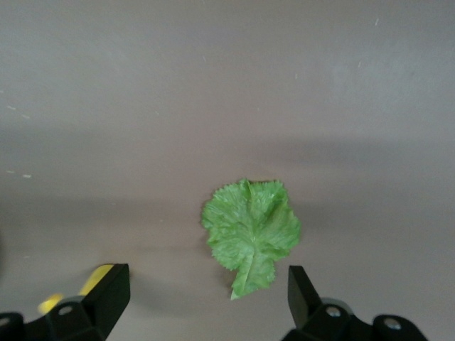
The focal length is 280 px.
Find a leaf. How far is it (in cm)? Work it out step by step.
Location: (250, 222)
Edge pixels: (213, 250), (294, 216)
Apparent size = √((294 − 213)² + (250 − 216)²) = 88 px
Physical size ≈ 10.7 cm
Depth = focal length × physical size / apparent size = 280 × 10.7 / 88 = 34.0 cm
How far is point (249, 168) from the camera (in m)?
0.331
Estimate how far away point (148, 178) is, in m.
0.326
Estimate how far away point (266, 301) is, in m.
0.383
